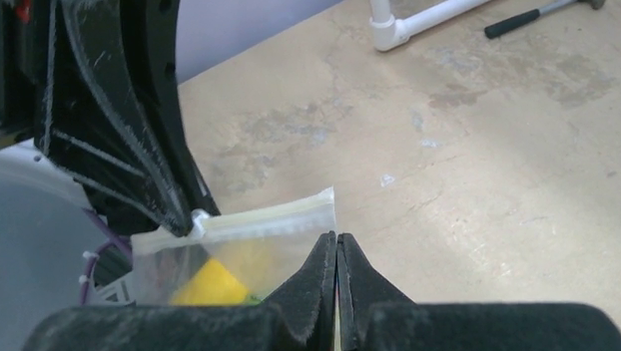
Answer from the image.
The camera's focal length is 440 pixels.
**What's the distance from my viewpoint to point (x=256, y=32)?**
70.6 centimetres.

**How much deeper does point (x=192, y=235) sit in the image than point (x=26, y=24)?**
5.9 centimetres.

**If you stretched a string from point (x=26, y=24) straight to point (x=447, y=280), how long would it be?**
36.9 centimetres.

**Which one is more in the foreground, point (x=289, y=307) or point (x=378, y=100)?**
Point (x=289, y=307).

